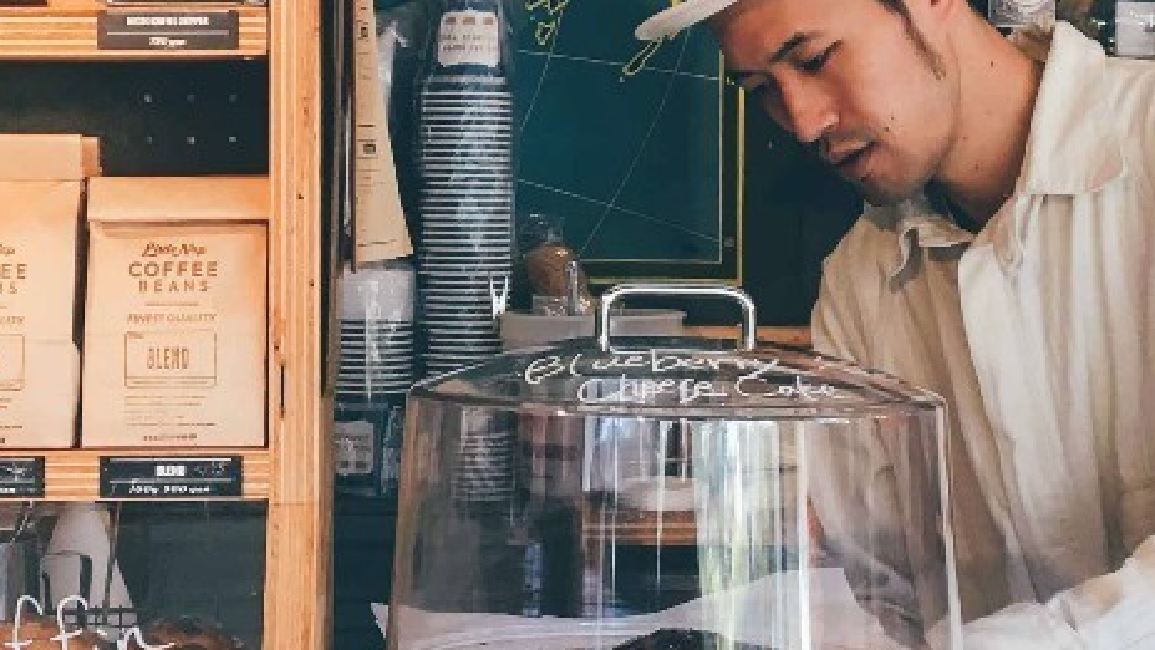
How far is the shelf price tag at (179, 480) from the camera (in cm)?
190.3
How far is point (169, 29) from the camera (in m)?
1.879
